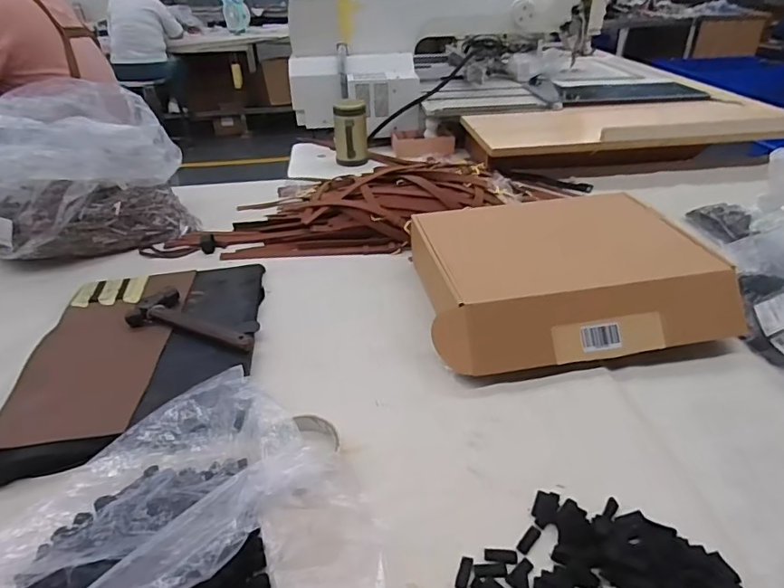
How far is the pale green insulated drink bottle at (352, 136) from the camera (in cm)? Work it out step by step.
Edges: (349, 98), (351, 166)
True size parallel to the image plane: about 17.3 cm
Apparent size = sqrt((351 - 349)^2 + (166 - 98)^2) = 68 px
Focal length: about 520 px
Distance from the camera = focal length * true size / apparent size = 520 * 17.3 / 68 = 132.3 cm
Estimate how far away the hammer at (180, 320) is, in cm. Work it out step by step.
Edges: (125, 316), (253, 344)
True size parallel to the image plane: about 17.5 cm
Apparent size = sqrt((253 - 125)^2 + (344 - 316)^2) = 131 px
Distance from the camera = focal length * true size / apparent size = 520 * 17.5 / 131 = 69.5 cm
